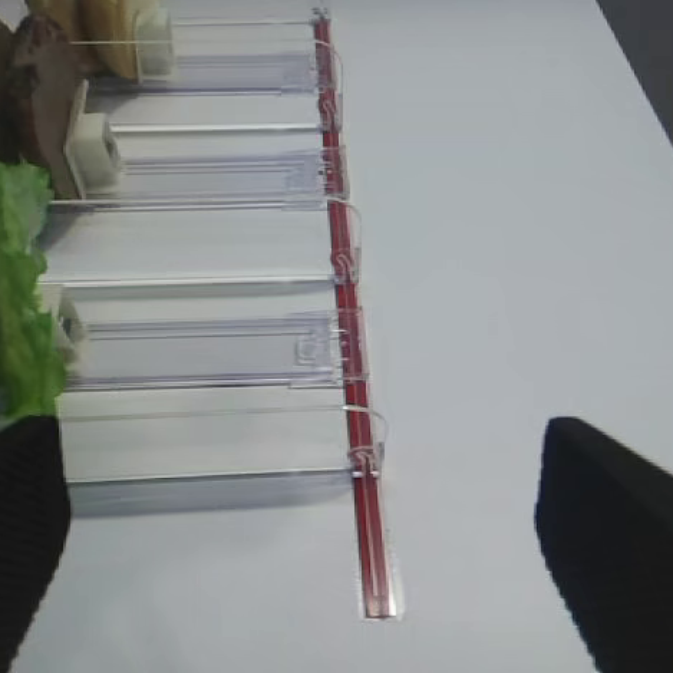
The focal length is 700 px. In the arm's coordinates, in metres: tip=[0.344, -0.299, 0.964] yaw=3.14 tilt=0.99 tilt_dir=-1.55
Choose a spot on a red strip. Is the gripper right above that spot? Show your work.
Red strip: pixel (366, 485)
Going straight down, the gripper lands at: (322, 637)
Gap right in the picture ≈ 0.020 m
Gap up in the picture ≈ 0.058 m
Picture right, in the arm's axes = (cos(yaw), sin(yaw)) = (cos(3.14), sin(3.14)) = (-1.000, 0.002)
Picture up, in the arm's axes = (-sin(yaw), cos(yaw)) = (-0.002, -1.000)
Move = gap right · picture right + gap up · picture up = 0.020 · (-1.000, 0.002) + 0.058 · (-0.002, -1.000) = (-0.020, -0.058) m
Goal = tip + move = (0.344, -0.299) + (-0.020, -0.058) = (0.324, -0.357) m
Length of the move = √((-0.020)² + (-0.058)²) = 0.061 m
Lined up (within 0.02 m)? 0.061 ≥ 0.02, so no
